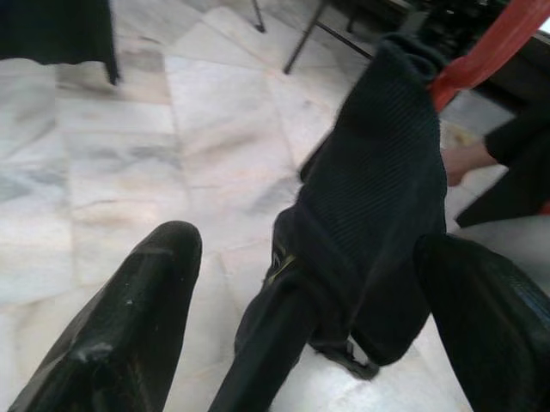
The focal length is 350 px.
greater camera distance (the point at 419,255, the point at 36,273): point at 36,273
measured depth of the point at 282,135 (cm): 106.8
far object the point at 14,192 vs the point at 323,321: point at 14,192
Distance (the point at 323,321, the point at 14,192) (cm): 94.5
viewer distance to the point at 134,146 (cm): 93.1
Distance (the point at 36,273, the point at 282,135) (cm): 71.8
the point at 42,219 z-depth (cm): 80.1
